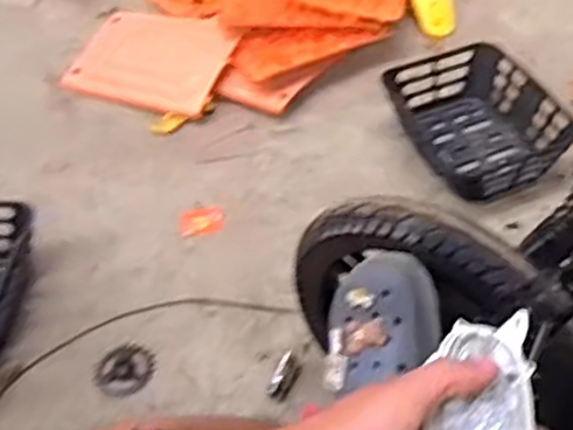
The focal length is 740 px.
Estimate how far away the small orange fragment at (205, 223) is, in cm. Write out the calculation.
Edges: (179, 224), (225, 218)
Real size ~ 8.1 cm
Size in pixels = sqrt((225 - 179)**2 + (224 - 218)**2) = 46 px
Distance = focal length * real size / size in pixels = 740 * 8.1 / 46 = 130.3 cm
